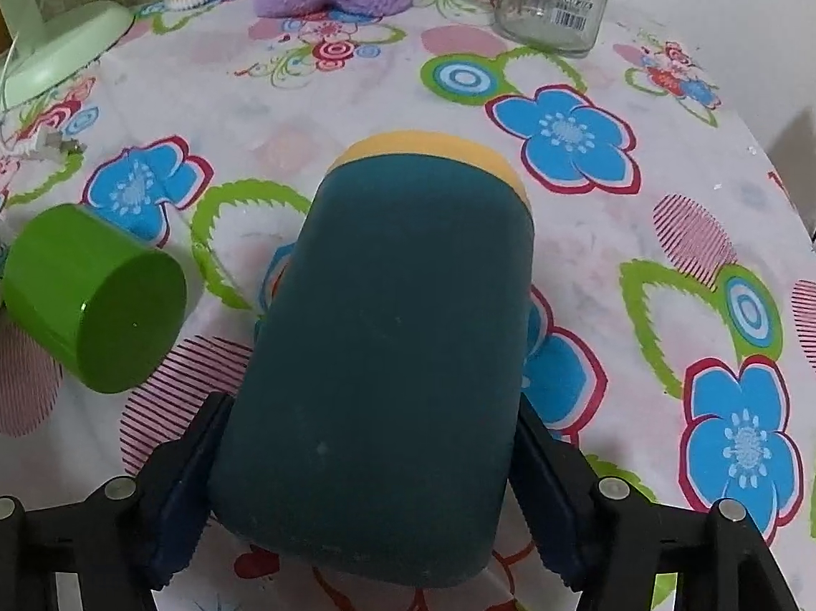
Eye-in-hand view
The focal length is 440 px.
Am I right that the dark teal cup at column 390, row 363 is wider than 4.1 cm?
Yes
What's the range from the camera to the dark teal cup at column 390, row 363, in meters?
0.084 m
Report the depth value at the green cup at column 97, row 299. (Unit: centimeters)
10.3 cm
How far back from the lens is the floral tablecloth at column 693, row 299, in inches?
5.8 in
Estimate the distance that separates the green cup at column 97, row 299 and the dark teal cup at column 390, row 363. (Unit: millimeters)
81 mm
